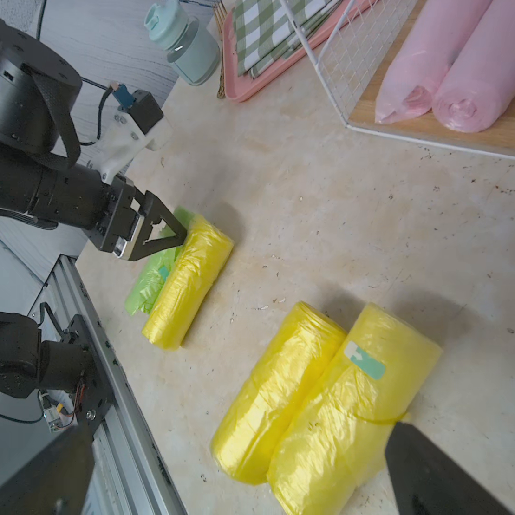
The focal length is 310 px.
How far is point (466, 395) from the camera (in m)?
0.197
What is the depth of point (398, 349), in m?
0.188
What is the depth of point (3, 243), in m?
0.610
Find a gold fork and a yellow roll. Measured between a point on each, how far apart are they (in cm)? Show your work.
Gold fork: pixel (221, 14), depth ≈ 55.8 cm
Yellow roll: pixel (299, 353), depth ≈ 22.9 cm
Difference in the image plane ≈ 47.3 cm
Depth difference = 55.8 - 22.9 = 32.9 cm
Straight-line distance = √(difference in the image plane² + depth difference²) = √(47.3² + 32.9²) = 57.6 cm
